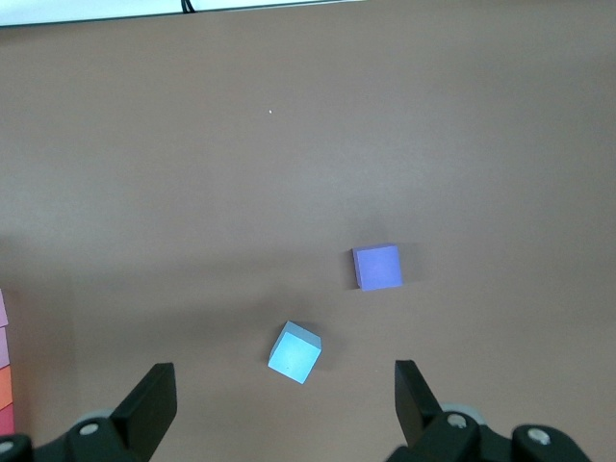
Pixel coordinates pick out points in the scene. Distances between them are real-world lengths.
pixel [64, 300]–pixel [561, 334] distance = 82 cm.
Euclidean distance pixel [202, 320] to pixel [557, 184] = 62 cm.
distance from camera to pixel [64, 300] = 60 cm.
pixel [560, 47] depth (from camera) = 59 cm.
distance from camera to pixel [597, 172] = 60 cm.
